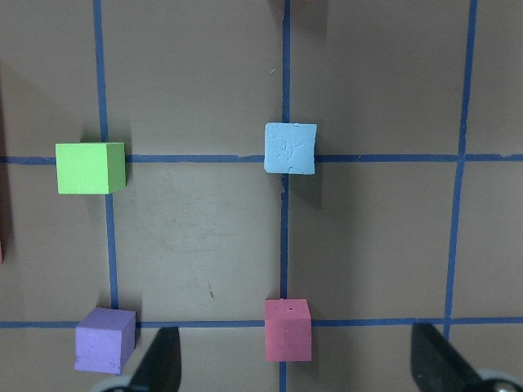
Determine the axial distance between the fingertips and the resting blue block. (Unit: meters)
Something like 0.302 m.
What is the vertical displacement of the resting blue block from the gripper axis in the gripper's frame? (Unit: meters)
0.089 m up.
